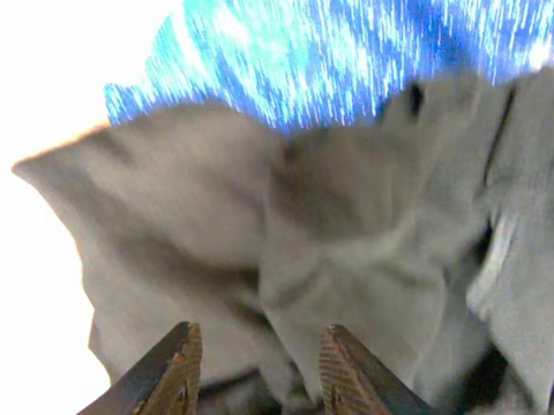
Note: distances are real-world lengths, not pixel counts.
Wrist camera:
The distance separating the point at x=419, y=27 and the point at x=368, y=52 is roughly 23 millimeters.
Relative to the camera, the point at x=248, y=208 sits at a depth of 165 millimeters.
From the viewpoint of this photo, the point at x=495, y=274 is 150 millimeters away.
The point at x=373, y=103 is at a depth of 161 millimeters.
